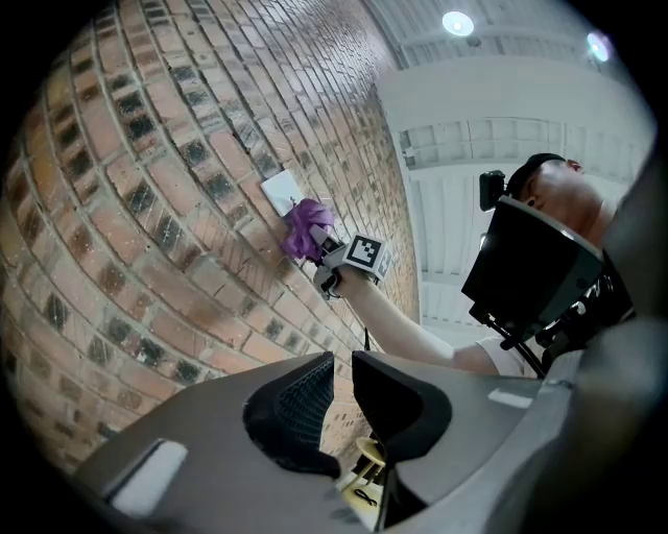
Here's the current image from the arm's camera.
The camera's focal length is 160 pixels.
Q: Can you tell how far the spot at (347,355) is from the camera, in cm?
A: 64.0 centimetres.
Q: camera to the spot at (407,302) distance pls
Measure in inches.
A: 56.8 inches.
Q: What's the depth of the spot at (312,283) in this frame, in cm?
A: 45.5 centimetres.
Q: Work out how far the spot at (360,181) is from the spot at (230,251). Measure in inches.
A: 22.5 inches.
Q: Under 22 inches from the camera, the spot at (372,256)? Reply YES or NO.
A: YES.
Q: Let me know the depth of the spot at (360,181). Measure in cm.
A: 61.9 centimetres.
